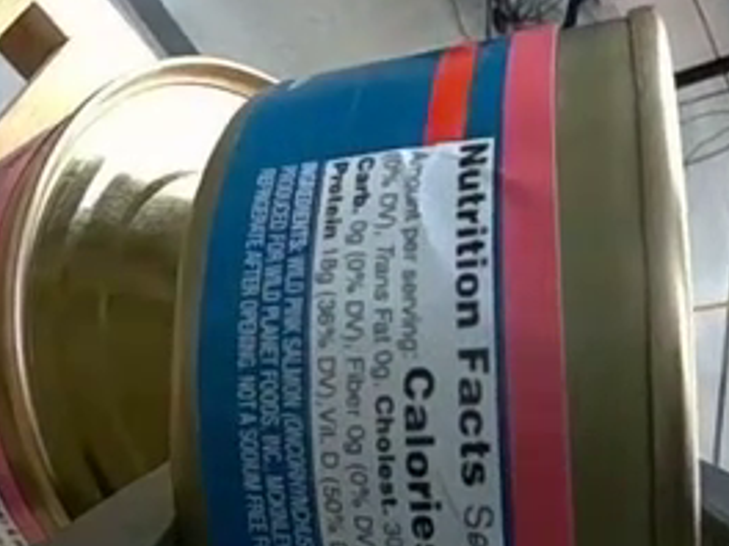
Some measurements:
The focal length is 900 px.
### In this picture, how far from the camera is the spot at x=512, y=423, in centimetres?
7.6 cm

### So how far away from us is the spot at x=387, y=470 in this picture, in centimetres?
7.8 cm

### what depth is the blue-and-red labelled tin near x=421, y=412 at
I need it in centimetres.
7.8 cm

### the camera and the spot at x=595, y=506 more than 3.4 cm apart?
yes

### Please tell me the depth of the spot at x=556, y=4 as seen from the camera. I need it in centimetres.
300.1 cm

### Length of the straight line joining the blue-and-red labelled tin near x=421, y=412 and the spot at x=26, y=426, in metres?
0.050 m

